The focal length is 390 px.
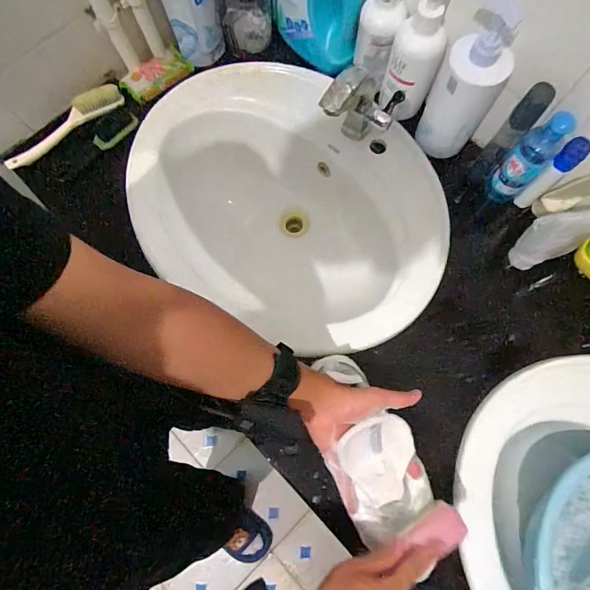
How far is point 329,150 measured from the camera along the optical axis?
673mm

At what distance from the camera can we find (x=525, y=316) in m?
0.707

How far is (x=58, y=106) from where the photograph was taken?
0.670 metres

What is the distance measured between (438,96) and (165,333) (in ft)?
1.607

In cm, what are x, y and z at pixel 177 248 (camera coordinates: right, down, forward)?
(-19.8, -7.9, 65.7)

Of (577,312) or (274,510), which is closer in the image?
(577,312)

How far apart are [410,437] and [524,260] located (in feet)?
1.046

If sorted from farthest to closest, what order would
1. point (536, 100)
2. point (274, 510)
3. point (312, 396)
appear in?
point (274, 510), point (536, 100), point (312, 396)

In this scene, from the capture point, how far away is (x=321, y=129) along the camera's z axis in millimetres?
658

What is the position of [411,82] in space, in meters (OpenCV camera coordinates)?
(0.175, -0.320, 0.591)

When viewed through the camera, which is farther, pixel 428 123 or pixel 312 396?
pixel 428 123

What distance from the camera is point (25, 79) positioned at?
617 millimetres

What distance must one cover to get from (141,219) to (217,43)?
33.1cm

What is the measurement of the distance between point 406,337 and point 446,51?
1.661 ft

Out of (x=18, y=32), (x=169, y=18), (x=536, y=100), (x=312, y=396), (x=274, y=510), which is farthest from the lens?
(x=274, y=510)

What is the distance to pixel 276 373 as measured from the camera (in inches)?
16.51

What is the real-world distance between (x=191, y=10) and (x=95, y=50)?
0.174m

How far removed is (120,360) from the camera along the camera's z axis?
1.097 feet

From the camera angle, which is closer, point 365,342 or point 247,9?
point 365,342

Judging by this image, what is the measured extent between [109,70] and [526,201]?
729 mm

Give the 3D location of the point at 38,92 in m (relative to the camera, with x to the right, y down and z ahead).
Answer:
(-0.419, -0.331, 0.640)

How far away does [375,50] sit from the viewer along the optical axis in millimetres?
596

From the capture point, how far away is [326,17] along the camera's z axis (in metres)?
0.610
